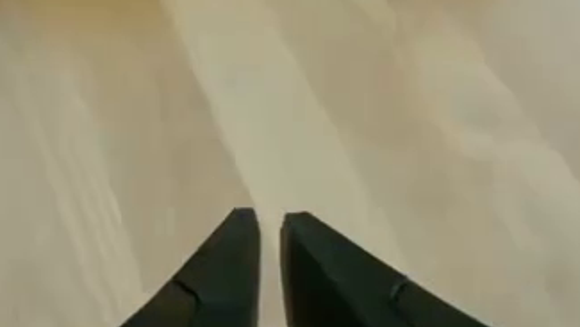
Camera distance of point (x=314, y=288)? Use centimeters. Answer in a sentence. From the viewpoint of this photo, point (x=314, y=288) is 8.4 cm away.
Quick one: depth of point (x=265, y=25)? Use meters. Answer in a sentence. The camera is separated from point (x=265, y=25) by 0.264 m.
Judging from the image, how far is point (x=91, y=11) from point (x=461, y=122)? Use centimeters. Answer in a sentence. Between point (x=91, y=11) and point (x=461, y=122), the distance is 16.8 cm.
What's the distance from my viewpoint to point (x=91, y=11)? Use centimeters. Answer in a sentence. Relative to the camera, point (x=91, y=11) sits at a depth of 24.2 cm.
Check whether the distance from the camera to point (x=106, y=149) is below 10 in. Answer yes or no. Yes
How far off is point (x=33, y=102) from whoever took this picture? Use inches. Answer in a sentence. The camera sees point (x=33, y=102) at a depth of 8.3 in.
